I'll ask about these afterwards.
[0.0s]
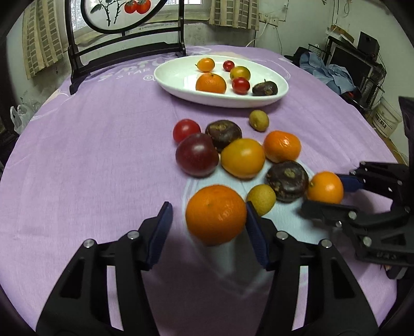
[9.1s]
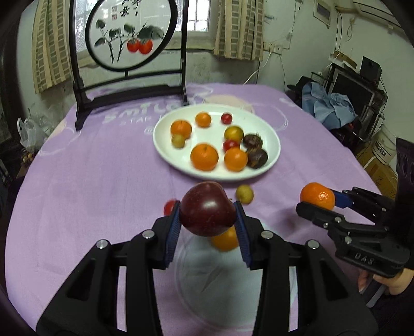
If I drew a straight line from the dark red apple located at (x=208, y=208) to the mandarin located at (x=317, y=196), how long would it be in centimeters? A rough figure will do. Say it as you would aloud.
Twelve centimetres.
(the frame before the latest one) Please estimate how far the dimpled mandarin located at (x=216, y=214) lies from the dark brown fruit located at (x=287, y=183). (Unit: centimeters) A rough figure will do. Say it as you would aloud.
Seven centimetres.
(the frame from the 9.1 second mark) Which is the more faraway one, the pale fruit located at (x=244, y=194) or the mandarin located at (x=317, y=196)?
The pale fruit.
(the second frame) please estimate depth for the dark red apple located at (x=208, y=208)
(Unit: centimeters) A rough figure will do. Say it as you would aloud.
Nine centimetres.
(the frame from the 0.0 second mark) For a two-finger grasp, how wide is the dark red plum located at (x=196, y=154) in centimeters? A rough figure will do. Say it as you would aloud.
Four centimetres.
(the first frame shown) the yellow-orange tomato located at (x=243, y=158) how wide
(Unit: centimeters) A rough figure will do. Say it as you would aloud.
Four centimetres.
